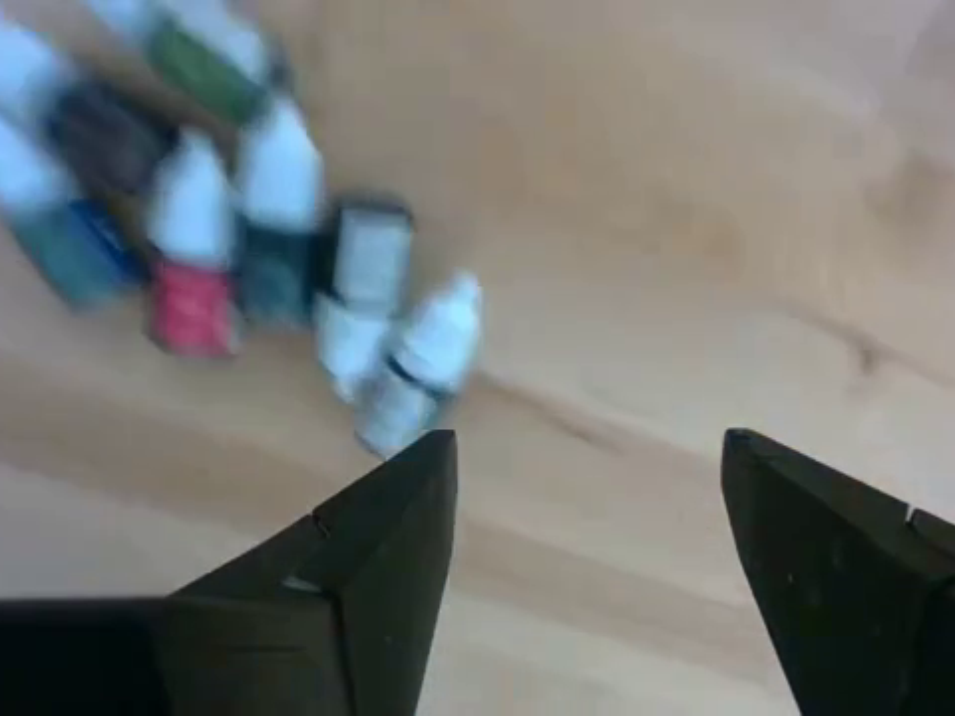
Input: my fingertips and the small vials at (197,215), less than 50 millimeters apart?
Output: No.
